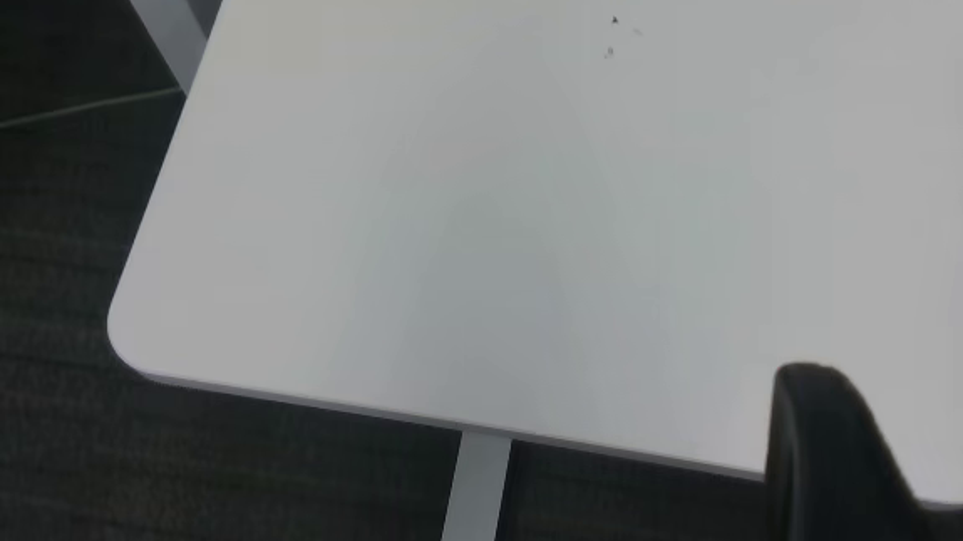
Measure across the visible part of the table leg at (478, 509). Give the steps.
True size ≈ 6.4 cm
Opposite edges: (450, 505), (498, 513)
Apparent size = √((498 − 450)² + (513 − 505)²) = 49 px
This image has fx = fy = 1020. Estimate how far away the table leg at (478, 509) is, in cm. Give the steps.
Distance = focal length × true size / apparent size = 1020 × 6.4 / 49 = 133.2 cm
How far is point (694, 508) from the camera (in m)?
1.380
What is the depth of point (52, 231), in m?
1.570
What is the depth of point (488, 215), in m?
0.522
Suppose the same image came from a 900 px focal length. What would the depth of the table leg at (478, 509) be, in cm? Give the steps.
Distance = focal length × true size / apparent size = 900 × 6.4 / 49 = 117.6 cm
